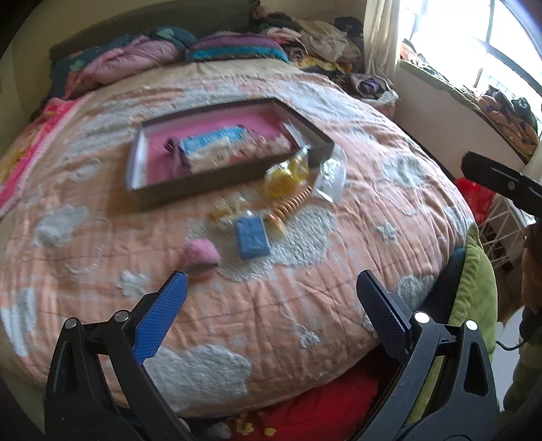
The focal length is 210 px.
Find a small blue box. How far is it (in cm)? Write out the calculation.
Pixel: (253, 242)
Edge pixels: (248, 217), (255, 257)
Span in the image = √((255 − 248)² + (257 − 217)²) = 41 px
Actual span ≈ 4.4 cm
Depth = focal length × actual span / span in the image = 210 × 4.4 / 41 = 22.5 cm
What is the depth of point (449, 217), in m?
0.294
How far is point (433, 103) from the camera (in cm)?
108.3
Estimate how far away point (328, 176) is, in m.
0.292
